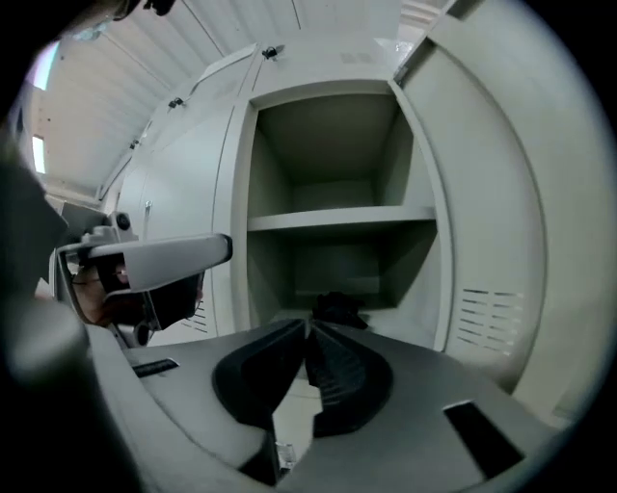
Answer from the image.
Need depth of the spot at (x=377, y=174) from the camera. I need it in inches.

17.2 in

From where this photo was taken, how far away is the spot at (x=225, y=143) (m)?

0.175 m

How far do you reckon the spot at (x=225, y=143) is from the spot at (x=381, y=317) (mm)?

472 mm

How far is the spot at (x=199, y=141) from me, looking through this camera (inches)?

7.4 in

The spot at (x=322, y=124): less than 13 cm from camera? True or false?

false

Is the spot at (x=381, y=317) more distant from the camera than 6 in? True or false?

true

